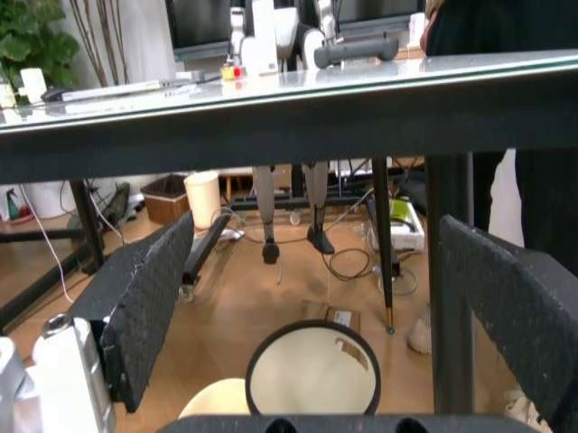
dist the surface at 37,176 to the surface at 312,44, in m? A rough figure will do. Digits only. 0.96
distance from the surface at 292,106 to the surface at 94,24, in m? A rough figure will do. Digits only. 3.01
How much more remote from the camera is the surface at 41,294 than the surface at 37,176, in m? A rough figure will do. Digits only. 1.29
